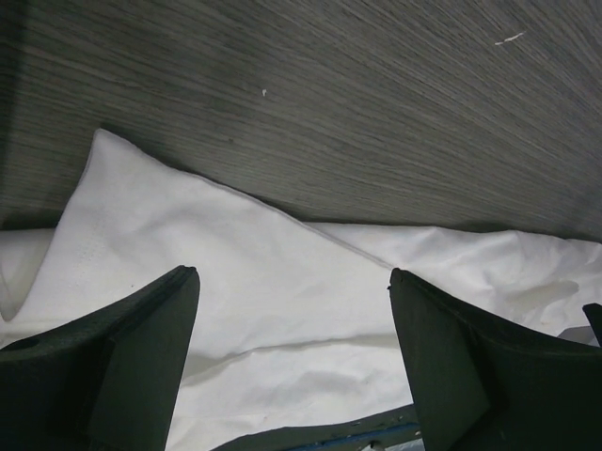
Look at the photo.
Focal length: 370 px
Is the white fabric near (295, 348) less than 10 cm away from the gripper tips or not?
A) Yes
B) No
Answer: B
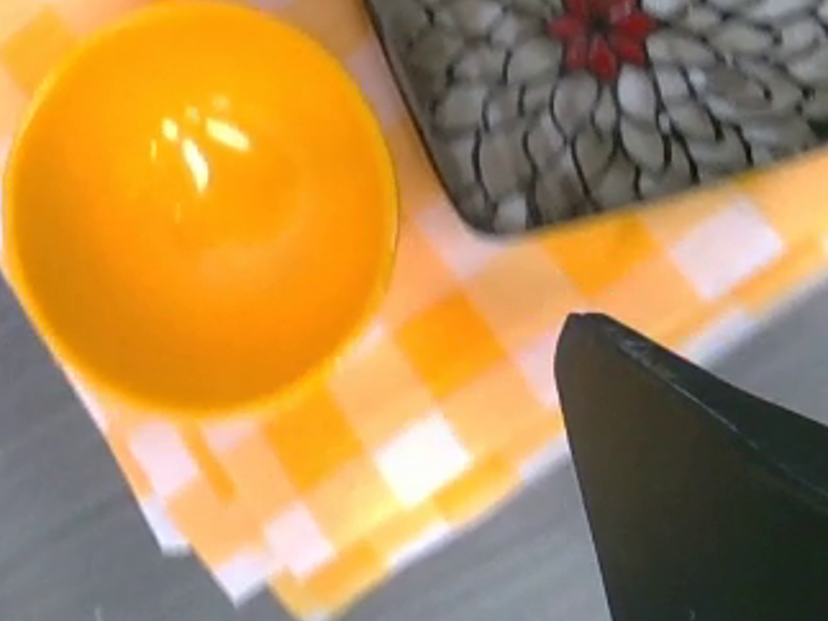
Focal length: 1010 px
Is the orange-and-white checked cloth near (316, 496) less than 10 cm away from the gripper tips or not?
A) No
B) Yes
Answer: A
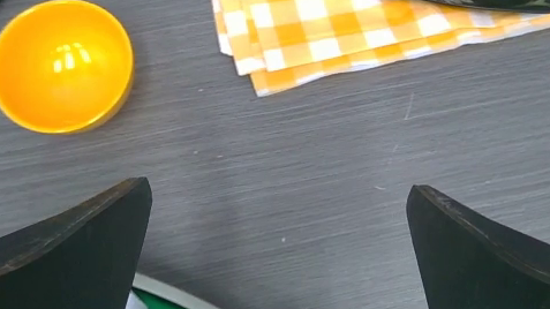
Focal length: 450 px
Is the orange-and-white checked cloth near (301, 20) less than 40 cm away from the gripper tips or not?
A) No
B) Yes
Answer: B
